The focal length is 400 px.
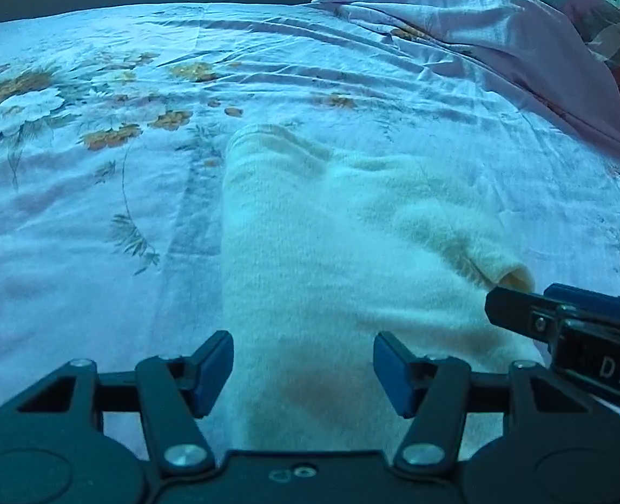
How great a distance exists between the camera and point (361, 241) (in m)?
0.27

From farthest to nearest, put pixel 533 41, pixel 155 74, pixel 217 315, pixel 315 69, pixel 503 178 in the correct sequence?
1. pixel 533 41
2. pixel 315 69
3. pixel 155 74
4. pixel 503 178
5. pixel 217 315

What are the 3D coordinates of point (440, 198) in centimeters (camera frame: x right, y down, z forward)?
(10.3, -4.2, 30.7)

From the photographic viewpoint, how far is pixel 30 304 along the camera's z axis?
8.24 inches

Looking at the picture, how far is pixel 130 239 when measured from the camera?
10.34 inches

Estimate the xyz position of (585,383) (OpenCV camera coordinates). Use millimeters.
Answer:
(94, 45, 109)

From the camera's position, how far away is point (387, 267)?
0.26 m

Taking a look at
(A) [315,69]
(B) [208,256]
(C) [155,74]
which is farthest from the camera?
(A) [315,69]

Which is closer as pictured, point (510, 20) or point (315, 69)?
point (315, 69)

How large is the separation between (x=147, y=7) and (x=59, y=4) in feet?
2.83

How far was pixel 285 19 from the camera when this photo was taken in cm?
75.9

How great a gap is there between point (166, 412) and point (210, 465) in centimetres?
1.9

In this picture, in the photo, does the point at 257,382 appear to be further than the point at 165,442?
Yes

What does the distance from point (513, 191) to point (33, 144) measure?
50.2 cm

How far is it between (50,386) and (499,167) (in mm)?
470

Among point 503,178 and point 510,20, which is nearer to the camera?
point 503,178

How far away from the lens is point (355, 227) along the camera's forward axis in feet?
0.93

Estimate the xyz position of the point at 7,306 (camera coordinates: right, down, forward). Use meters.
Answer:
(-0.193, 0.036, 0.203)

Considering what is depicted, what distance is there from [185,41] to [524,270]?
633 millimetres

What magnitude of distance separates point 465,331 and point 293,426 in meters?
0.12

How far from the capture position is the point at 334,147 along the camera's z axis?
390 mm

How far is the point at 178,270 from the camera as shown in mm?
250

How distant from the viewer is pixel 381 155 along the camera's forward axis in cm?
39.3
